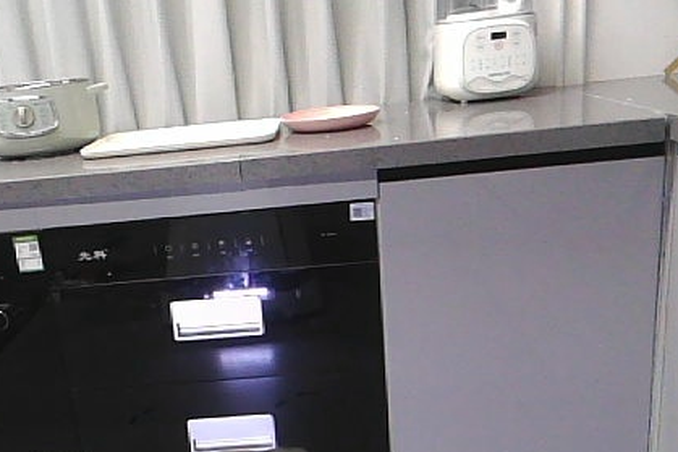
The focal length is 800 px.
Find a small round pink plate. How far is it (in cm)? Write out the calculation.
Location: (347, 115)
Endpoints: (284, 122), (376, 114)
Size in pixels = sqrt((376 - 284)^2 + (122 - 114)^2) = 92 px
Actual size ≈ 17.6 cm
Depth = focal length * actual size / size in pixels = 800 * 17.6 / 92 = 153.0 cm
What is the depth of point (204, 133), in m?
1.62
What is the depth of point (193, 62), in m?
1.91
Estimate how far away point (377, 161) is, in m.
1.31
